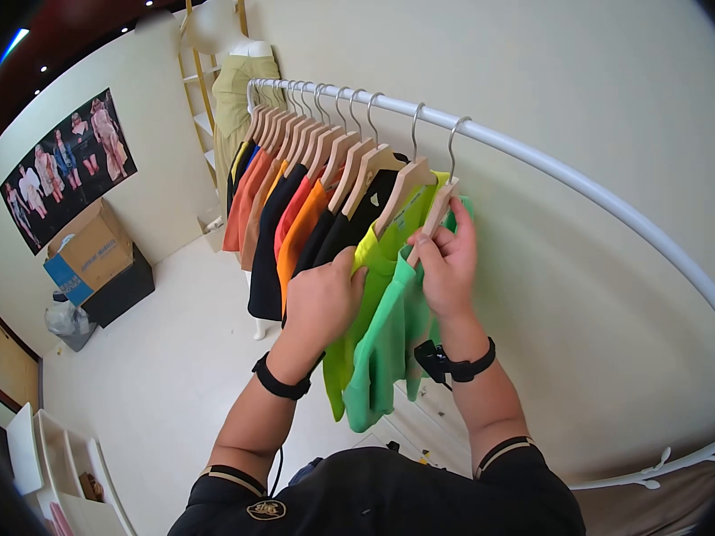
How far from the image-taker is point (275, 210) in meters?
0.439

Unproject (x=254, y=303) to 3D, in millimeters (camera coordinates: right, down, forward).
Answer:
(-222, 78, 564)

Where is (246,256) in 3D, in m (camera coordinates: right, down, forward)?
(-0.244, -0.024, 0.572)

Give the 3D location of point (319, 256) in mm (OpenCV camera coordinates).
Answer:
(-53, -16, 380)

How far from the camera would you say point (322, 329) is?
0.951 feet

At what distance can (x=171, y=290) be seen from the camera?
6.083 feet

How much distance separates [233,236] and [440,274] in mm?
517

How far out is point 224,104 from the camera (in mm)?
932

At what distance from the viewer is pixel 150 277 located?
6.377 feet

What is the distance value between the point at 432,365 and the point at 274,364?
213 millimetres

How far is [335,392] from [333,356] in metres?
0.088

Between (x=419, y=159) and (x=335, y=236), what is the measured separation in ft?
0.519

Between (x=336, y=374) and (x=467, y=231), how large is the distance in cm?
28.9

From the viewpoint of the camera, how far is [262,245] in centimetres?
46.2

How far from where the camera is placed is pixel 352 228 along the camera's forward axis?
404mm

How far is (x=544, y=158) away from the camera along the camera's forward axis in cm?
19.2

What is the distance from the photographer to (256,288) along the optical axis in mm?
528
